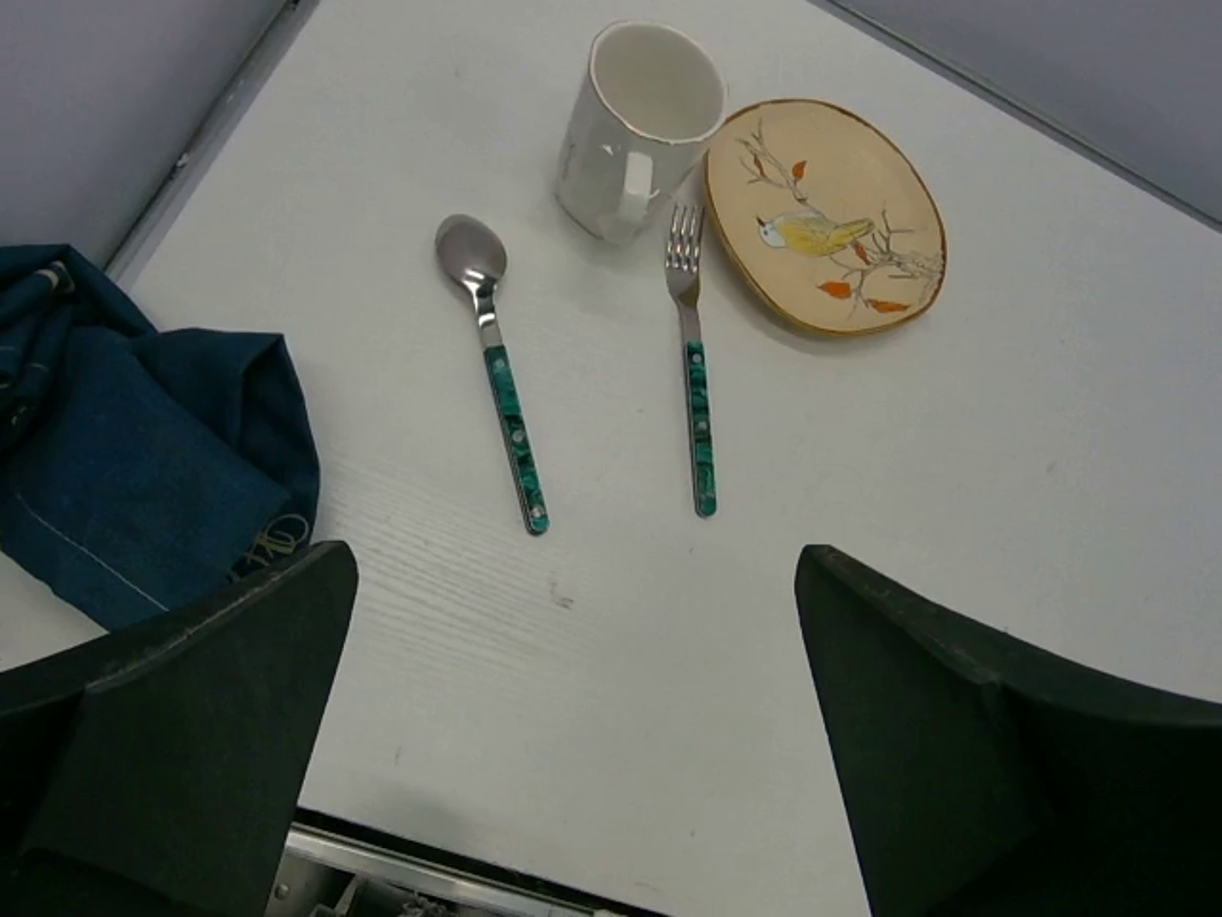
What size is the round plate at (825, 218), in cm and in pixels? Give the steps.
Physical size ≈ 19.3 cm
Edge pixels: (768, 101), (881, 329)
Size in pixels = √((881 - 768)² + (329 - 101)²) = 254 px
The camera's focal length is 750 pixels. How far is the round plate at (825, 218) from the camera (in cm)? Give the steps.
Depth = focal length · physical size / size in pixels = 750 · 19.3 / 254 = 57.0 cm
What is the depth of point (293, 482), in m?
0.351
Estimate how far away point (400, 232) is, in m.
0.459
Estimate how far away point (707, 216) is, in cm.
52.7
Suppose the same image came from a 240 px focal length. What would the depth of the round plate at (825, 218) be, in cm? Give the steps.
Depth = focal length · physical size / size in pixels = 240 · 19.3 / 254 = 18.2 cm
